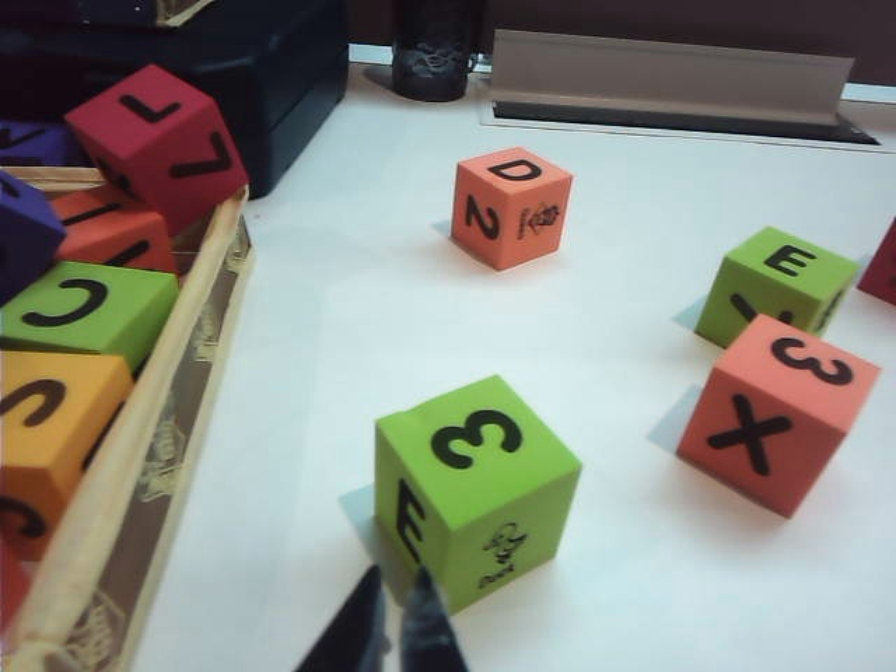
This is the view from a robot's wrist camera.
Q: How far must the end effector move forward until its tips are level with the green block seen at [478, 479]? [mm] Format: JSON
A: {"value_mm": 85}
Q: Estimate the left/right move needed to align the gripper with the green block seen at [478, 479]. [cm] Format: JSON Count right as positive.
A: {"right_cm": 1.4}
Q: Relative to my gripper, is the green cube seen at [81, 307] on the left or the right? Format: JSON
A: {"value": "left"}
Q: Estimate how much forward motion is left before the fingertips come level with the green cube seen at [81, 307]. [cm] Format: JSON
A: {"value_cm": 15.3}
